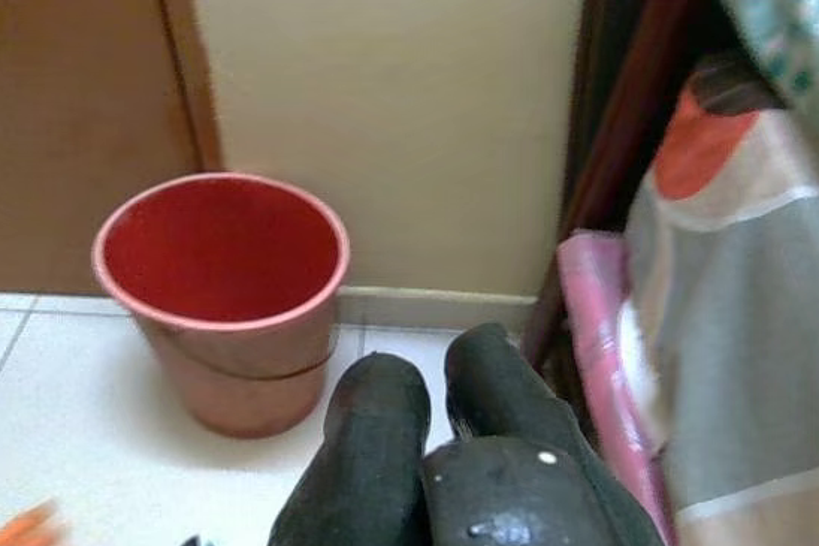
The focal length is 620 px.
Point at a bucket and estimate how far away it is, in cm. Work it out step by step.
Position in the image: (226, 262)
Edges: (172, 181), (319, 396)
Span in the image = sqrt((319 - 172)^2 + (396 - 181)^2) = 260 px
True span ≈ 34.1 cm
Depth = focal length * true span / span in the image = 620 * 34.1 / 260 = 81.3 cm
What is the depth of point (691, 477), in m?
0.452
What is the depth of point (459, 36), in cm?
66.2
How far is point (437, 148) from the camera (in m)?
0.771
